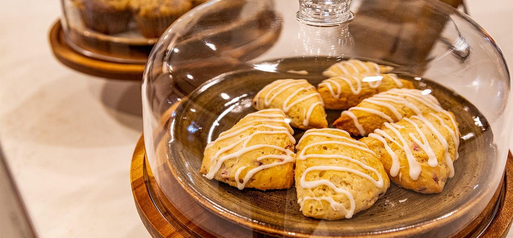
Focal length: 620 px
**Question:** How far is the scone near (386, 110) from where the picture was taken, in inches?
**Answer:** About 22.2 inches.

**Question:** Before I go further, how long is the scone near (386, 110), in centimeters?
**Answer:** About 9.5 centimeters.

